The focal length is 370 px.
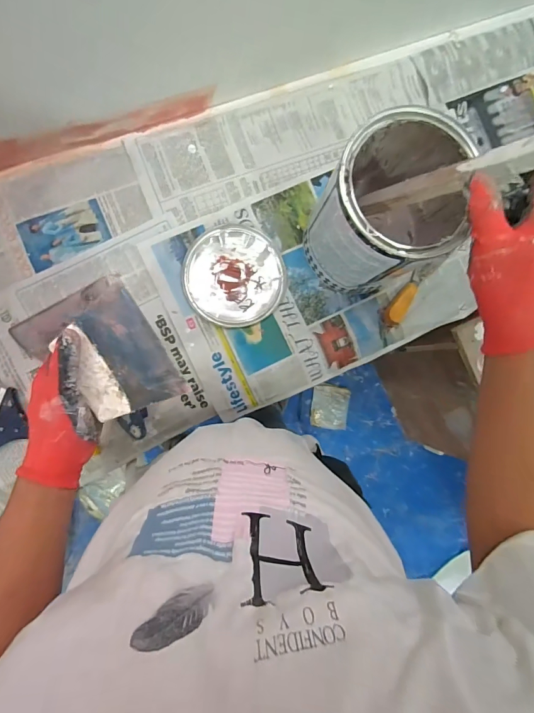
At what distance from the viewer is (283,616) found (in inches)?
8.44

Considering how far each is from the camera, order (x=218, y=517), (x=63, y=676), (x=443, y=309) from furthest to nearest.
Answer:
1. (x=443, y=309)
2. (x=218, y=517)
3. (x=63, y=676)

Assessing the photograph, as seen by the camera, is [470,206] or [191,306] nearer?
[470,206]

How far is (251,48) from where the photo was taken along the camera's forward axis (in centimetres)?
62.5

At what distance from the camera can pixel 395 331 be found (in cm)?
60.7

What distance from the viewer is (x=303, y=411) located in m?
1.454

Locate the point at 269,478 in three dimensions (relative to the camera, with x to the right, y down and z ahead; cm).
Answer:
(0.3, 10.8, 33.1)

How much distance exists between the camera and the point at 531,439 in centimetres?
33.1

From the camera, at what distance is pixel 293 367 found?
0.584 m

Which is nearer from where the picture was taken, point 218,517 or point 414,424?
point 218,517

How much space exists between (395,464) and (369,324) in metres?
1.089

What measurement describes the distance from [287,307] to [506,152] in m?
0.327

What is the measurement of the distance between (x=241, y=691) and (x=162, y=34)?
0.781 m

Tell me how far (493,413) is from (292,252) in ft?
1.191

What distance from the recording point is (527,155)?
0.325 m

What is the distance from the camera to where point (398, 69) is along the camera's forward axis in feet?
2.006

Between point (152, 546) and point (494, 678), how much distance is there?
0.711 ft

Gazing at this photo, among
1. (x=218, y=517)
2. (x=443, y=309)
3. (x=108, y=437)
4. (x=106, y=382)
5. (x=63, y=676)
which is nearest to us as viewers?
(x=63, y=676)

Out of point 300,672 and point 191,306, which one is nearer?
point 300,672

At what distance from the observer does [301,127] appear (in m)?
0.595

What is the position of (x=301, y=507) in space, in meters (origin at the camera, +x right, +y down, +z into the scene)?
(0.029, 0.125, 0.309)

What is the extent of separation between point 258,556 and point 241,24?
761 millimetres

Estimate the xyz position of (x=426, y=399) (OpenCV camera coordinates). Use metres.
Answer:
(0.504, 0.135, 1.172)
